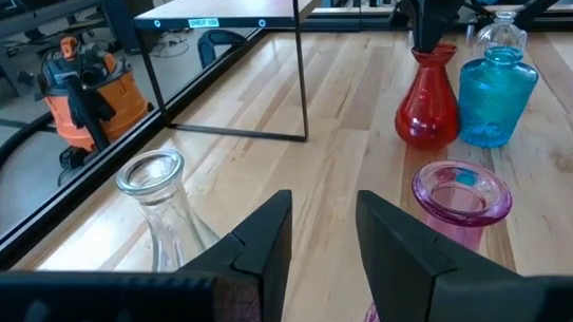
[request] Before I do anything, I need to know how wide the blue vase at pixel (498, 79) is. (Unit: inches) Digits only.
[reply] 2.7
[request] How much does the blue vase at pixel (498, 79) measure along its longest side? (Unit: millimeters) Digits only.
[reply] 106
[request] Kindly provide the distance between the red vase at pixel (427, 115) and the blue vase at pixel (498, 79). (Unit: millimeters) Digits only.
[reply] 73
